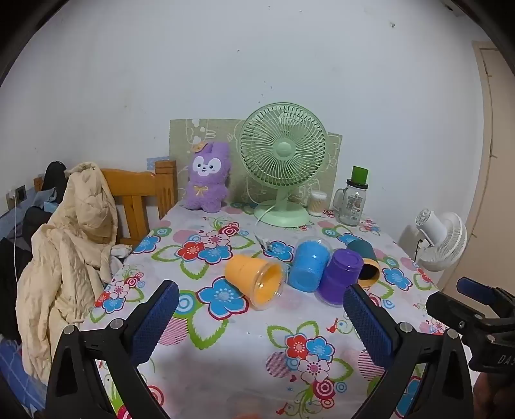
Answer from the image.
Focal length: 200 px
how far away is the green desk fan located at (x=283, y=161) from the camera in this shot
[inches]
17.2in
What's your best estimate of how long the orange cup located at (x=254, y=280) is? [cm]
9.2cm
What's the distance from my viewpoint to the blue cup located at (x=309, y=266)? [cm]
30.9cm
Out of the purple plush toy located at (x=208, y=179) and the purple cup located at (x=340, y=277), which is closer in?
the purple cup
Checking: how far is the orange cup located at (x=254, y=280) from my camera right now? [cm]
26.0cm
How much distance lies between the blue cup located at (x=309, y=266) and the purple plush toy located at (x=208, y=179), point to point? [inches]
15.6in
